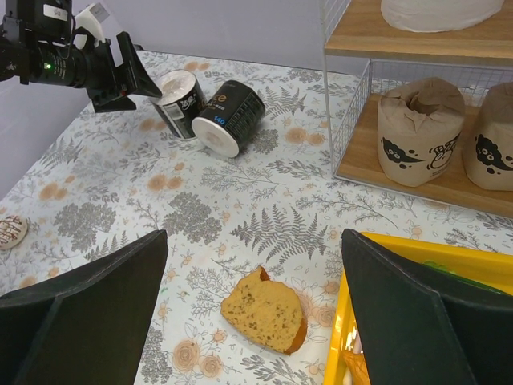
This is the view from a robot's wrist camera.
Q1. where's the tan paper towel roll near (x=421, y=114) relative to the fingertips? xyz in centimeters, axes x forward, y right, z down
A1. (24.1, 20.7, -12.1)

